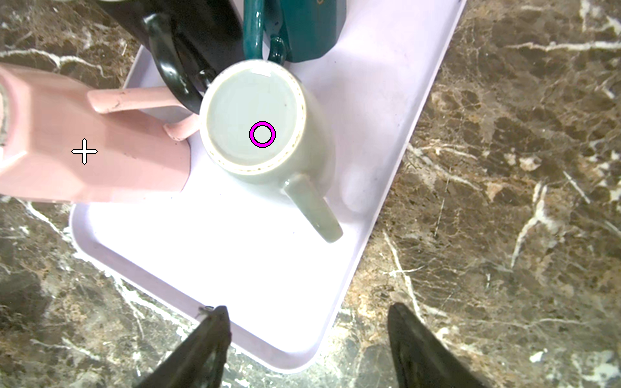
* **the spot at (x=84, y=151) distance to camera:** 12.8cm
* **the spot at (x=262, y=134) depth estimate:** 10.2cm
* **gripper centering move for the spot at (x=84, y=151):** 13.2cm left, then 5.0cm up
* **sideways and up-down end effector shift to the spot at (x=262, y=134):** 2.1cm left, then 6.4cm up
